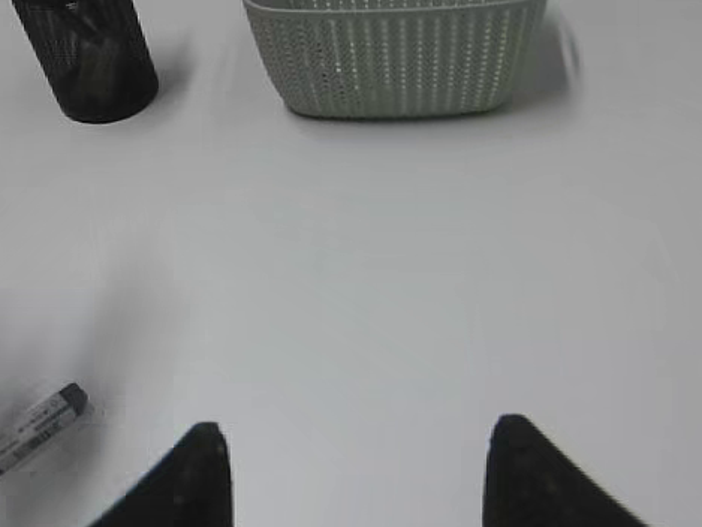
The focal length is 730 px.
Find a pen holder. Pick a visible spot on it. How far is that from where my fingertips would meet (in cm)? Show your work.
Where the fingertips would meet: pixel (361, 478), depth ≈ 12.1 cm
Pen holder: pixel (86, 54), depth ≈ 50.5 cm
Ahead = object depth − fingertip depth = 50.5 − 12.1 = 38.4 cm
Right of the fingertips ≈ -19.1 cm
Down from the fingertips ≈ -21.0 cm
Total distance = √(ahead² + right² + down²) = √(38.4² + (-19.1)² + (-21.0)²) = 47.8 cm
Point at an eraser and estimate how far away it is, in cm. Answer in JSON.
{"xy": [30, 430], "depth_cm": 37.5}
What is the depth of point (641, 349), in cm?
39.1
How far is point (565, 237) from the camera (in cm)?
44.3
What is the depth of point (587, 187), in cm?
46.6
